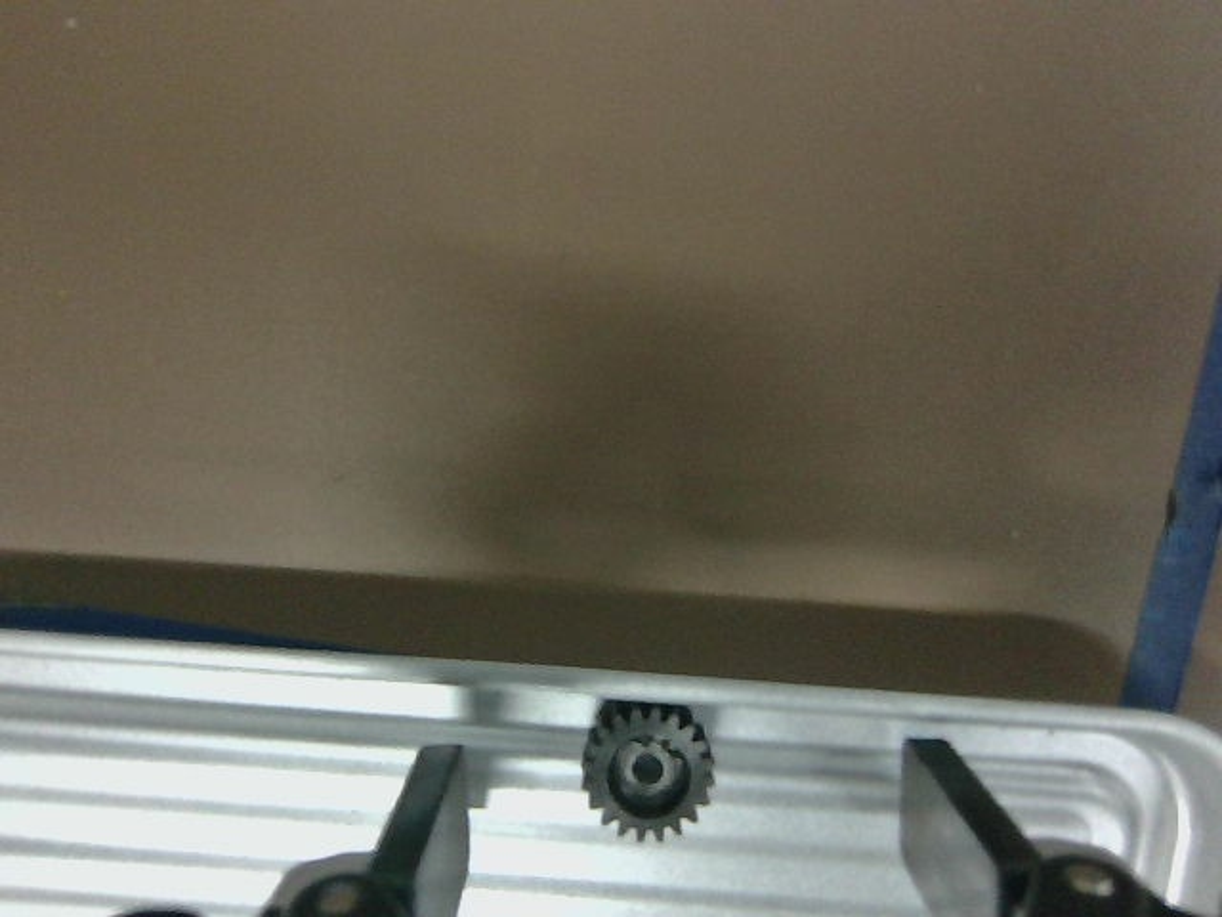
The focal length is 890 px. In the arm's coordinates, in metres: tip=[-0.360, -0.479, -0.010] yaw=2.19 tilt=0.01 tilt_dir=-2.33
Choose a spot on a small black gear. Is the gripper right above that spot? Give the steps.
Small black gear: pixel (646, 763)
Going straight down, the gripper lands at: (680, 778)
Error right in the picture ~ -0.006 m
Error up in the picture ~ 0.009 m
Picture right, in the arm's axes = (cos(yaw), sin(yaw)) = (cos(2.19), sin(2.19)) = (-0.580, 0.814)
Picture up, in the arm's axes = (-sin(yaw), cos(yaw)) = (-0.814, -0.580)
Move = error right * picture right + error up * picture up = -0.006 * (-0.580, 0.814) + 0.009 * (-0.814, -0.580) = (-0.004, -0.010) m
New position = tip + move = (-0.360, -0.479) + (-0.004, -0.010) = (-0.364, -0.489) m
Length of the move = sqrt((-0.004)**2 + (-0.010)**2) = 0.011 m
Lined up (within 0.02 m)? 0.011 < 0.02, so yes
